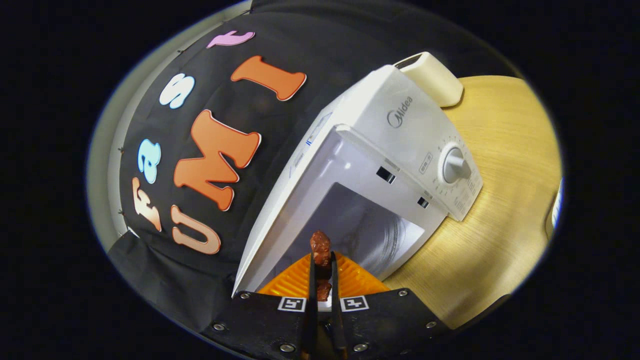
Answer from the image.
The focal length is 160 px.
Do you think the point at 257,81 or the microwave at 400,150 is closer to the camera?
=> Looks like the microwave at 400,150.
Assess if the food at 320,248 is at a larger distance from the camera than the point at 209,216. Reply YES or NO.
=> NO
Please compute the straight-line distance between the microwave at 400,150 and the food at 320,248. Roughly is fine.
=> I get 0.11 m.
